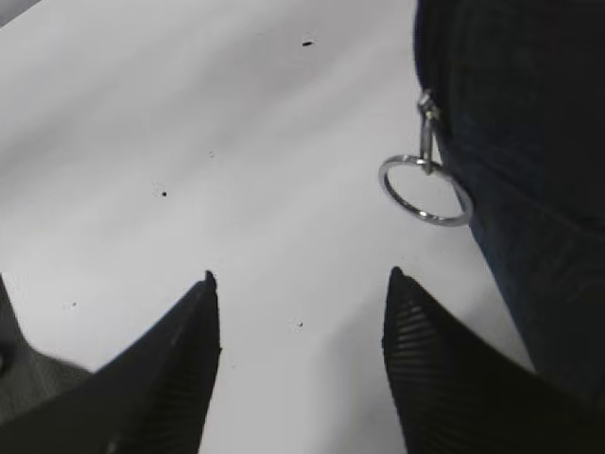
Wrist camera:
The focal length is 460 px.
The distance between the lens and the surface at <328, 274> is 8.3 inches.
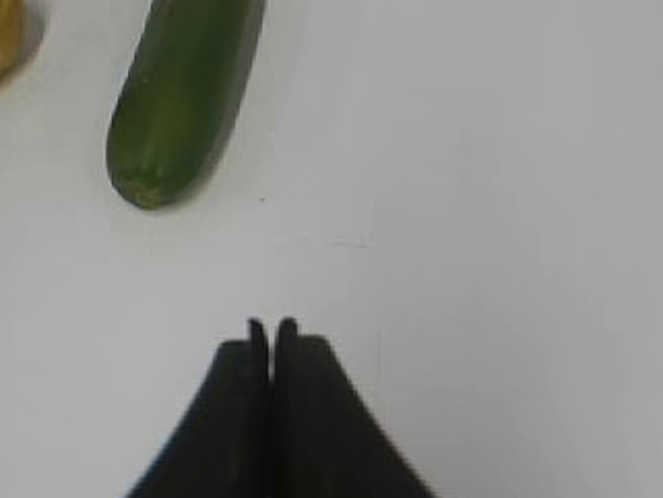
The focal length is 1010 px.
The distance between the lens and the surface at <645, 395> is 14.2 inches.
